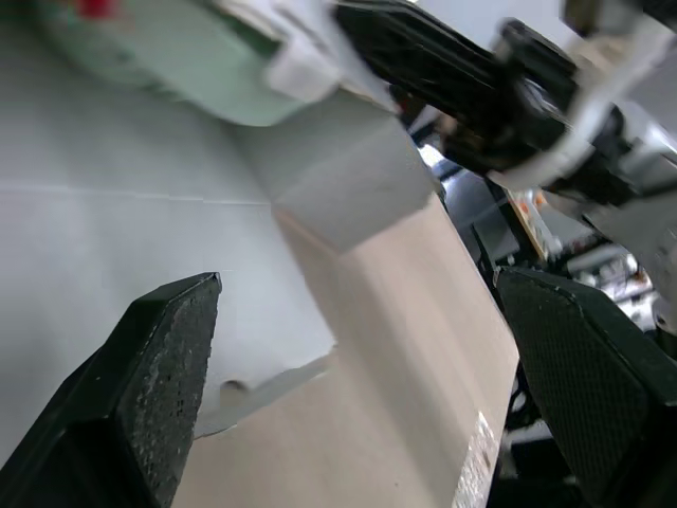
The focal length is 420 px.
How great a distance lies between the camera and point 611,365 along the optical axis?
0.06 meters

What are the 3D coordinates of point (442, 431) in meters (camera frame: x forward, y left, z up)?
(0.278, -0.069, -0.117)

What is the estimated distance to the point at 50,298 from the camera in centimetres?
11.5

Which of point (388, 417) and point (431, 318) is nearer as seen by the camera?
point (388, 417)

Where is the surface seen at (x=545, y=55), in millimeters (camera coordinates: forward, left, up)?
(163, -82, 80)

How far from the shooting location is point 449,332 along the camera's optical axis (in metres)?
0.38

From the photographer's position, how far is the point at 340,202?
24.7cm

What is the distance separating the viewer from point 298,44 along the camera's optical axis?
12.4 cm

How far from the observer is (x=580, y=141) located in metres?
0.15

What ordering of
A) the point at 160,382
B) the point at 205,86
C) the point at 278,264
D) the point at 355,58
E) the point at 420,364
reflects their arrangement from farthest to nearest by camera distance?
the point at 420,364, the point at 278,264, the point at 355,58, the point at 205,86, the point at 160,382

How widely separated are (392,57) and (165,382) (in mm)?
154

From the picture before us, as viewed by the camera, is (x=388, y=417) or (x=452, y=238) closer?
(x=388, y=417)

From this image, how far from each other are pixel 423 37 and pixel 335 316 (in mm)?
146

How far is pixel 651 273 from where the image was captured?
23.4cm

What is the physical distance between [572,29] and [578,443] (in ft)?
0.54

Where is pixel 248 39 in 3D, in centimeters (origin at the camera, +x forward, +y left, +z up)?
(12.4, 2.8, 6.6)

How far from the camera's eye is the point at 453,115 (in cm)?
18.7

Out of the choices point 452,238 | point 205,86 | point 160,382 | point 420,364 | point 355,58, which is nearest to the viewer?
point 160,382

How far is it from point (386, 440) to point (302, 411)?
0.218 ft

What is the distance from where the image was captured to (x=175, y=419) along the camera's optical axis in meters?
0.07

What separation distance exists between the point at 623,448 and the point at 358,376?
0.17 metres

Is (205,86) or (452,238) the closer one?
(205,86)

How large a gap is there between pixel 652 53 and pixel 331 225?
0.566ft
